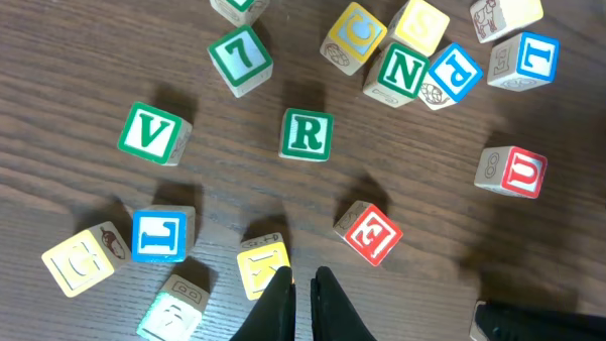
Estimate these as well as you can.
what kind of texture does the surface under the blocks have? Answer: dark wood grain
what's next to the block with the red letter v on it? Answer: the v is green, not red
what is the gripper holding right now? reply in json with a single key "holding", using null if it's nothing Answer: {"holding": null}
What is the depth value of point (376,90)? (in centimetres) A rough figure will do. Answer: roughly 22 centimetres
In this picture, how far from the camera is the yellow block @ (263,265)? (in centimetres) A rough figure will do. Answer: roughly 20 centimetres
